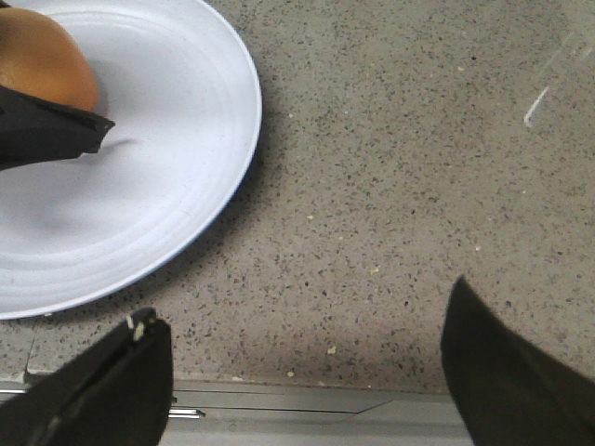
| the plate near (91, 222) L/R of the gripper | Left |
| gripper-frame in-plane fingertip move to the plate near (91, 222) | Left by 11.3cm, then down by 2.1cm |
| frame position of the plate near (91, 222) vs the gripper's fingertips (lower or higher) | Higher |
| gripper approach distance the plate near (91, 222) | 13.0cm |
